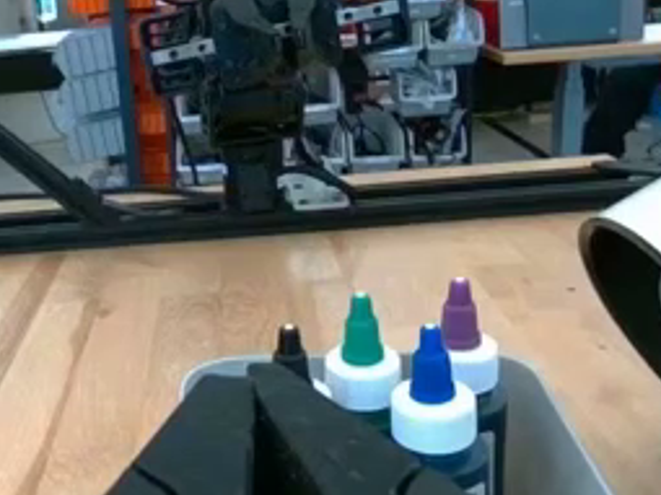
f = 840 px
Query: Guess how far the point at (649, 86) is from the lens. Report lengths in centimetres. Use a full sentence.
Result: The z-distance from the camera to the point at (649, 86) is 242.7 cm.
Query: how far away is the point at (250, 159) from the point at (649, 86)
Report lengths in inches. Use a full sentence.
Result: Between the point at (649, 86) and the point at (250, 159), the distance is 76.3 in.
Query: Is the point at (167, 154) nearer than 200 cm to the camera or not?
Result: No.
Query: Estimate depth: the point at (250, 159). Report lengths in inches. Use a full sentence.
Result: The z-distance from the camera to the point at (250, 159) is 29.2 in.
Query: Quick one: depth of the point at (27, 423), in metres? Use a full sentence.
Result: The camera is separated from the point at (27, 423) by 0.456 m.
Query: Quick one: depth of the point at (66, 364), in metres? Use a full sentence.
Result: The distance between the lens and the point at (66, 364) is 0.524 m.
